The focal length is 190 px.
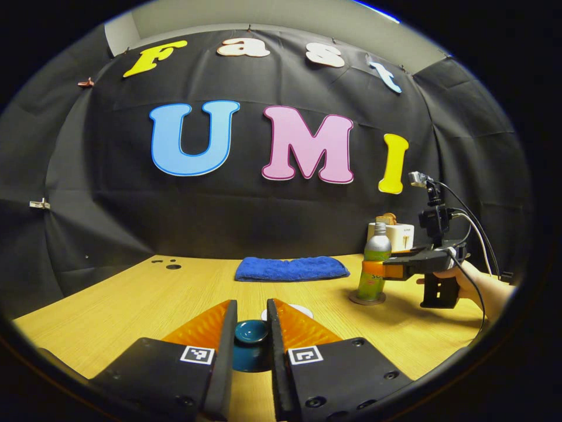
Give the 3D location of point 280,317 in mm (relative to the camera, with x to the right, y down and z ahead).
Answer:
(2, 76, 100)

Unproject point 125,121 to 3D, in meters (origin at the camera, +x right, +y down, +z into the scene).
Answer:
(-0.589, -0.419, 0.469)

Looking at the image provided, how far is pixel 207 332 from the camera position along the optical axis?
76 millimetres

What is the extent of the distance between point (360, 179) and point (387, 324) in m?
0.638

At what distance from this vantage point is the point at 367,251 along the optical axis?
0.368 metres

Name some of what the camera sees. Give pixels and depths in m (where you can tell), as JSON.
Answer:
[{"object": "white teacup", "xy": [303, 310]}, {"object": "dark teal teacup lid", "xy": [251, 332], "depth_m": 0.094}]

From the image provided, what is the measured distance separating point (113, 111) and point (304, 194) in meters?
0.910

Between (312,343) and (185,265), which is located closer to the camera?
(312,343)

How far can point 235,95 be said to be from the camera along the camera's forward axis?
58.3 centimetres

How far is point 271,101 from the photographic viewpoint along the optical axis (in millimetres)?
620

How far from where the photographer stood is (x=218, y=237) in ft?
2.179

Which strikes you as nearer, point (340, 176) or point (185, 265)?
point (185, 265)

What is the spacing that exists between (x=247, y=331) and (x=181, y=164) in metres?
0.631

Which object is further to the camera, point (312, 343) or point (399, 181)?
point (399, 181)

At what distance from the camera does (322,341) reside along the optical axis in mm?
70

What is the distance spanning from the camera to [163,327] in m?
0.208

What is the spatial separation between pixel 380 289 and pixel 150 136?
2.888 ft

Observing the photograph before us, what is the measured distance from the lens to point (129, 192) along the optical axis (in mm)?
528
